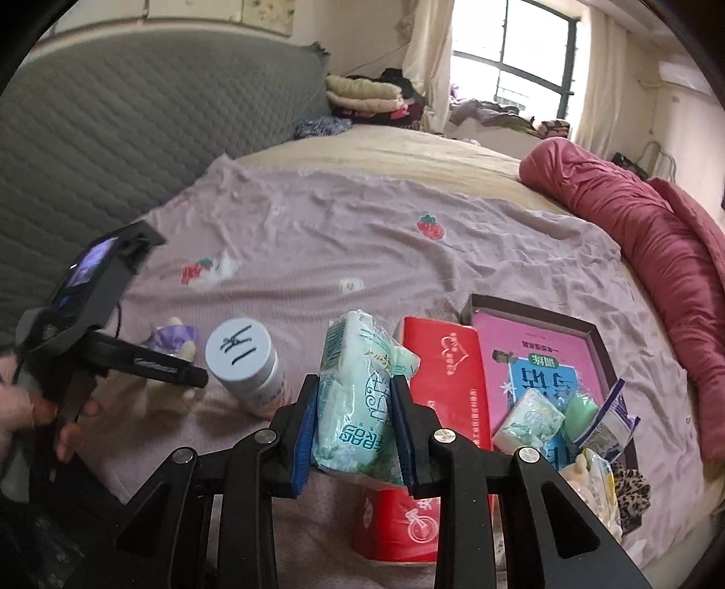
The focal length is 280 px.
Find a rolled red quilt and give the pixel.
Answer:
(648, 236)

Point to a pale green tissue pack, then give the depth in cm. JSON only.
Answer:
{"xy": [358, 399], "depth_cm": 10.1}

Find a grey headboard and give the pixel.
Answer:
(113, 136)

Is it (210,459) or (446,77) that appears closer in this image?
(210,459)

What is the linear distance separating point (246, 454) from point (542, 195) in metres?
1.202

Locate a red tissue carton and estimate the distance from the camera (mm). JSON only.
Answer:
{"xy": [444, 399], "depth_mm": 170}

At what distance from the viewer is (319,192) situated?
586 millimetres

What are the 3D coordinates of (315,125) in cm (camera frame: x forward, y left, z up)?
(122.4, 22.3, 96.7)

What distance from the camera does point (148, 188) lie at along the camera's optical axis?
0.529 m

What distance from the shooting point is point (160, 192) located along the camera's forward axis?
57.2 cm

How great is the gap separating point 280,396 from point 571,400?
0.295 metres

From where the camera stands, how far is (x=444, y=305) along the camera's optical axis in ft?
1.155

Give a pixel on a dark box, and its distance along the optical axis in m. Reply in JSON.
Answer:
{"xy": [585, 331], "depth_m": 0.317}

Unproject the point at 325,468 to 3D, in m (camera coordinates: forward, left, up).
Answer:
(0.086, 0.011, -0.055)

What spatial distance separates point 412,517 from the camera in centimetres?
11.5

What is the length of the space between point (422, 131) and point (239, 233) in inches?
88.61

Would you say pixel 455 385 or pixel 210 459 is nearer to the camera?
pixel 210 459

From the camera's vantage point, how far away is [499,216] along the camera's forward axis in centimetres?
58.4

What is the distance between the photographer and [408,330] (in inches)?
8.27

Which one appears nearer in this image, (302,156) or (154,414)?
(154,414)

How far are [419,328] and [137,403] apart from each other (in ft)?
0.941

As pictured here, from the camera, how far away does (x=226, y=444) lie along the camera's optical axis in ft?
0.689
